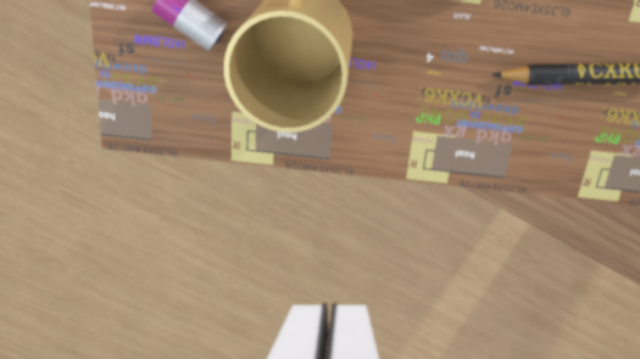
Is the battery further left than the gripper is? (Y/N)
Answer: Y.
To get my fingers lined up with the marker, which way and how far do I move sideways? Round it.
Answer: Right: 7 inches.
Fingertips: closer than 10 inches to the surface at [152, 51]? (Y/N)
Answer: N.
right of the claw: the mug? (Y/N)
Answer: N.
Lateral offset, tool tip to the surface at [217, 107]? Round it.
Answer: Left: 5 inches.
